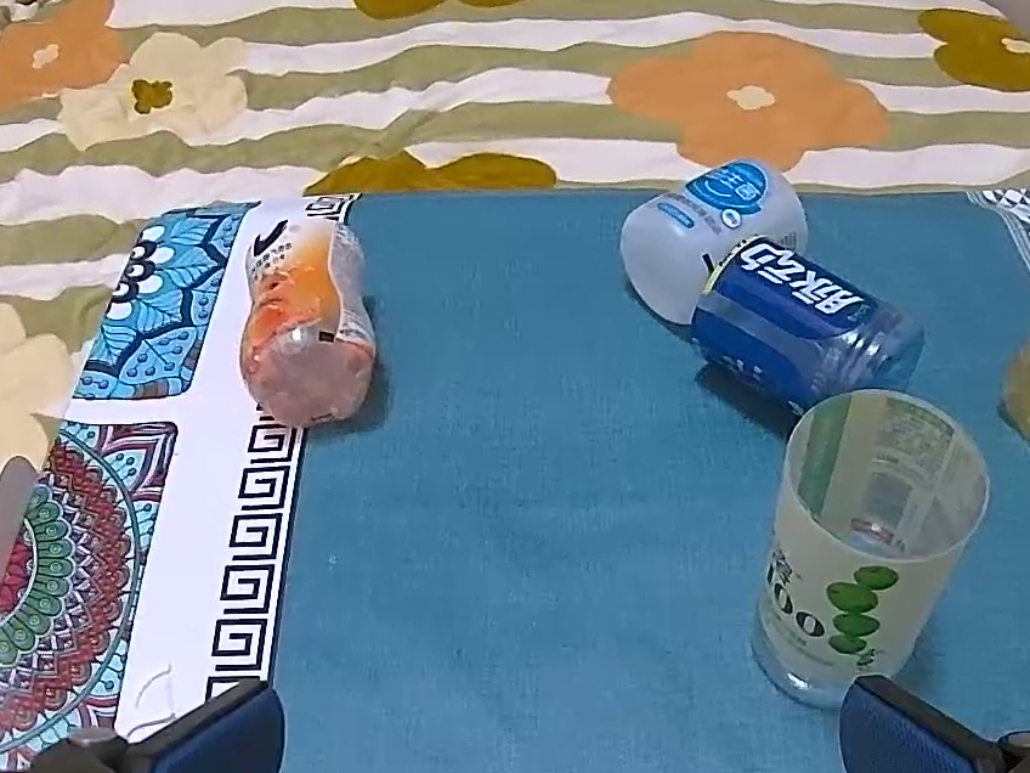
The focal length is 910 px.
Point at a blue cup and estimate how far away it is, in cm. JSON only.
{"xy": [804, 326], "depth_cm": 35.3}
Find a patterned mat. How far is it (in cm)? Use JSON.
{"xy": [92, 562], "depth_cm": 35.6}
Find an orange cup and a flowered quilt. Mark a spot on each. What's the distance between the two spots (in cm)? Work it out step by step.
Orange cup: at (307, 326), depth ≈ 35.8 cm
Flowered quilt: at (458, 40), depth ≈ 94.4 cm
Offset in the image plane ≈ 44.1 cm
Depth offset = 94.4 − 35.8 = 58.6 cm
Total distance = √(offset in the image plane² + depth offset²) = √(44.1² + 58.6²) = 73.3 cm
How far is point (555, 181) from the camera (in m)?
0.804
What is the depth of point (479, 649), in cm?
33.7
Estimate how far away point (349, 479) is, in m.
0.383
